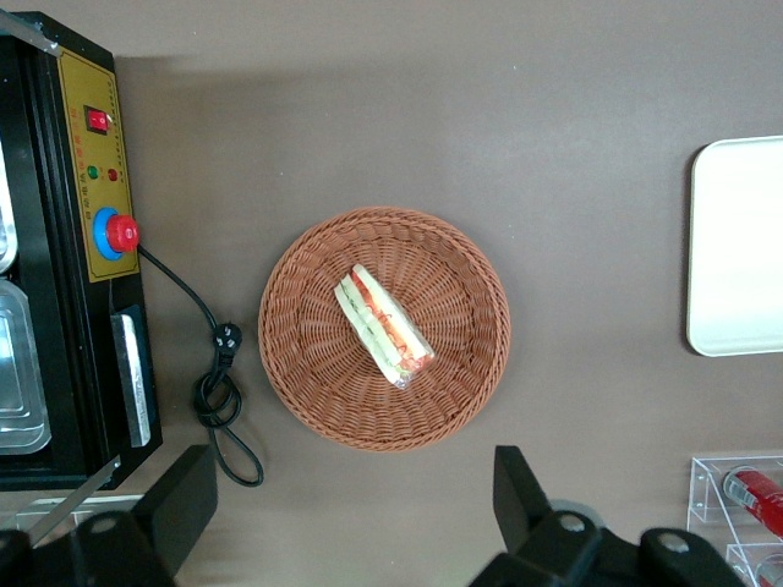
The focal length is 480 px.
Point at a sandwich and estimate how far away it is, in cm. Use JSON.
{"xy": [385, 325], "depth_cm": 50.3}
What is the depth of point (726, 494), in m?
0.640
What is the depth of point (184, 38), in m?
0.548
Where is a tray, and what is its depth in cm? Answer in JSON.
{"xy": [737, 245], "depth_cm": 58.1}
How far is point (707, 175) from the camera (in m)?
0.566
